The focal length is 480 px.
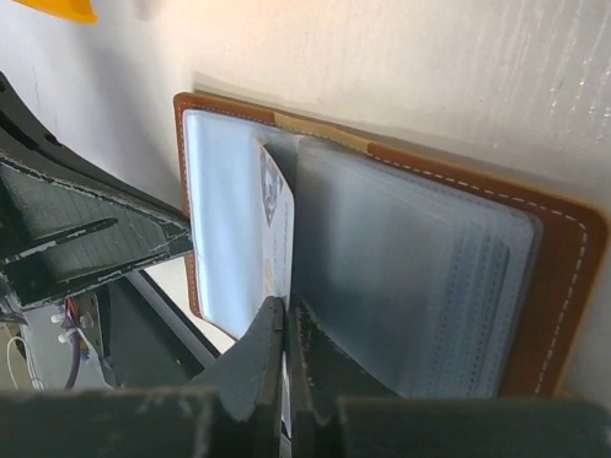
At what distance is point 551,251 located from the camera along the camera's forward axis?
0.103 m

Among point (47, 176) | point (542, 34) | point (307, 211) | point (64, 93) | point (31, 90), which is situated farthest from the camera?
point (31, 90)

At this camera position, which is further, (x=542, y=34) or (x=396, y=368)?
(x=396, y=368)

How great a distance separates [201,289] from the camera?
21.7cm

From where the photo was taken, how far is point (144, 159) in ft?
0.847

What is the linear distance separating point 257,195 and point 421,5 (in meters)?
0.080

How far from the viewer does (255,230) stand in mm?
176

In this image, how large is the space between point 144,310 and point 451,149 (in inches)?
9.30

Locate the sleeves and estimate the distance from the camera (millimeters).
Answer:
[402, 256], 127 millimeters

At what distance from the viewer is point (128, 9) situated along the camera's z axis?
9.16 inches

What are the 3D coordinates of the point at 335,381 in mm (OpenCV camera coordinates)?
(5, 26, 85)

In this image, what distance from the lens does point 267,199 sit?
157mm

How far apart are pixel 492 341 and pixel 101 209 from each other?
0.536 ft

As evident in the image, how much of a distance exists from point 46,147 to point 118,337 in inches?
6.74

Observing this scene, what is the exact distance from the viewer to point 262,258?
0.175 meters

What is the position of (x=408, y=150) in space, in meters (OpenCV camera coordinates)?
(0.026, -0.020, 0.128)

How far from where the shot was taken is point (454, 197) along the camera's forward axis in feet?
0.373

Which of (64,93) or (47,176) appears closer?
(47,176)
